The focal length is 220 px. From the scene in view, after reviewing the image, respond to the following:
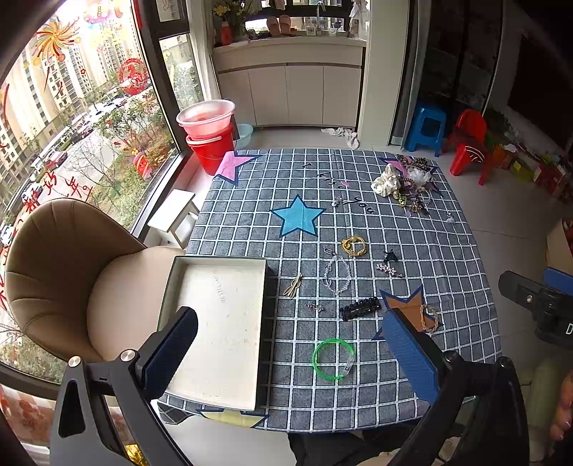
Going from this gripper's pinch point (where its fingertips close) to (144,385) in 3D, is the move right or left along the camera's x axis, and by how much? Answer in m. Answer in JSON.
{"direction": "left", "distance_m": 0.054}

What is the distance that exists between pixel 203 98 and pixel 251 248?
5.601 feet

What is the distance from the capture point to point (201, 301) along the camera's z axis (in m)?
0.419

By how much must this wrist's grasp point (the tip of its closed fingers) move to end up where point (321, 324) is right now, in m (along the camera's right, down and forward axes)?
(0.060, 0.112, 0.258)

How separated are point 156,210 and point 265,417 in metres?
1.246

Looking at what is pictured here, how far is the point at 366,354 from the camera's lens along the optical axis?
350 mm

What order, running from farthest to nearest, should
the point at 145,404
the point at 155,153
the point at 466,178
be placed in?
the point at 466,178 > the point at 155,153 > the point at 145,404

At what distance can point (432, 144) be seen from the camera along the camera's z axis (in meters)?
1.474

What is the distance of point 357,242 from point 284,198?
8.62 inches

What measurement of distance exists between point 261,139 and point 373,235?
1563mm

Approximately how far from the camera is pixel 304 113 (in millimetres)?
1608

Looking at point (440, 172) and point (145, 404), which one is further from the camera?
point (440, 172)

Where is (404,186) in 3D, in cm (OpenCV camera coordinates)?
(32.7, -16.6, 55.2)

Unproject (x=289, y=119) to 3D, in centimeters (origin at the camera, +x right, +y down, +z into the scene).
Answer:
(0.7, -107.2, 167.2)

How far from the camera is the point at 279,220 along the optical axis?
0.527 metres

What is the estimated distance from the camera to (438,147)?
1.475 meters

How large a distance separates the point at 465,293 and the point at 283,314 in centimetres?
42.5

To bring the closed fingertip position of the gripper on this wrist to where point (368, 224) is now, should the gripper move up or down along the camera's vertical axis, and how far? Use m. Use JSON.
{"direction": "up", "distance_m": 0.085}

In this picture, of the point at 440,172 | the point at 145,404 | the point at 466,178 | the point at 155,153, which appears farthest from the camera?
the point at 466,178

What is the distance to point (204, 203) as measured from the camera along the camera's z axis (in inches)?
22.45

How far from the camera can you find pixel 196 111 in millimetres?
1255

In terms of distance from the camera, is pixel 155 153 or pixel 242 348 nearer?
pixel 242 348

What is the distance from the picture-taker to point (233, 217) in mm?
541

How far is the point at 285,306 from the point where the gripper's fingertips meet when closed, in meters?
0.294

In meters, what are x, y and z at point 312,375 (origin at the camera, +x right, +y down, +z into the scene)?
(0.041, 0.228, 0.338)

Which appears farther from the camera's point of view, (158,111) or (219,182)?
(158,111)

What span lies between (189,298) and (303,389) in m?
0.291
